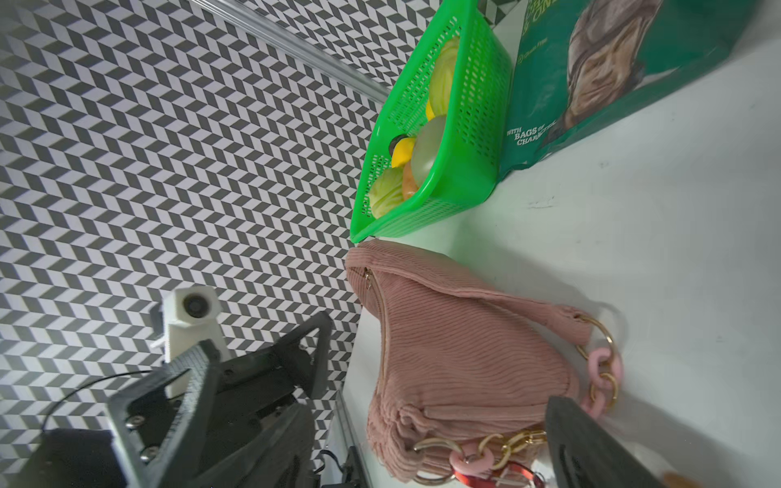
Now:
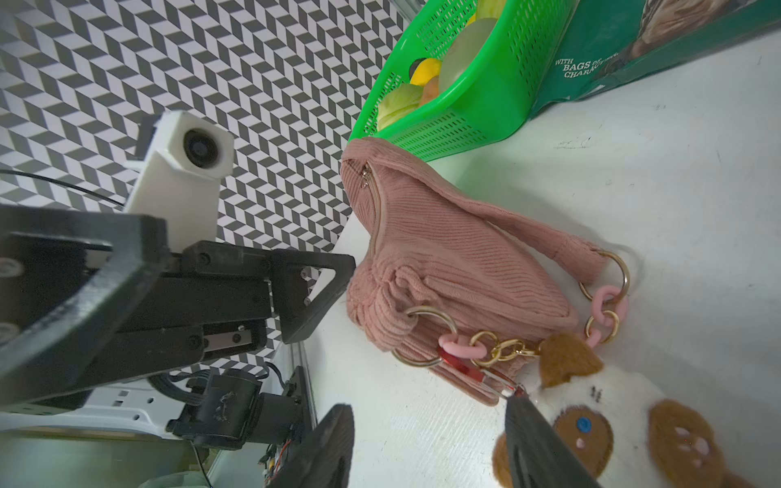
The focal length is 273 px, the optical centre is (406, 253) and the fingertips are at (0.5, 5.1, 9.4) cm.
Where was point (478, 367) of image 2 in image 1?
[489, 476]
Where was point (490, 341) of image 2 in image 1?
[497, 444]
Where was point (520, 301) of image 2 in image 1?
[515, 398]
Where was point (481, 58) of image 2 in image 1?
[442, 156]
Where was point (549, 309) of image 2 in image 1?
[545, 394]
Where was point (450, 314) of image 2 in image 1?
[453, 436]
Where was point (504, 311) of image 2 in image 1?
[502, 416]
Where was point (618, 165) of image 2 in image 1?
[582, 223]
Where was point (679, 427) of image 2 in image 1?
out of view
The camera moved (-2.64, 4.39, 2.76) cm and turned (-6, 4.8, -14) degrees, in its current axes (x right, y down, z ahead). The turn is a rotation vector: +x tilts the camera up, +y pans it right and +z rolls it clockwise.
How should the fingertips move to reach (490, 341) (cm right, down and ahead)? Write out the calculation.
Same point in image 1: (497, 444)
Lens distortion: small, but non-square pixels can throw off triangulation
Depth by eye ≈ 14.3 cm
Right of the camera ≈ 4.4 cm
Down from the camera ≈ 4.3 cm
Offset = (right, down, depth) − fingertips = (4.4, 4.3, 14.3) − (0.5, 5.1, 9.4) = (3.9, -0.8, 4.9) cm
Is that point where the fingertips would close? no
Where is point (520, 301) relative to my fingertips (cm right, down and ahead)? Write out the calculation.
Same point in image 1: (515, 398)
Lens distortion: small, but non-square pixels can throw off triangulation
Depth by eye ≈ 14.7 cm
Right of the camera ≈ 6.1 cm
Down from the camera ≈ 2.4 cm
Offset = (right, down, depth) − fingertips = (6.1, 2.4, 14.7) − (0.5, 5.1, 9.4) = (5.6, -2.7, 5.3) cm
Is that point where the fingertips would close? no
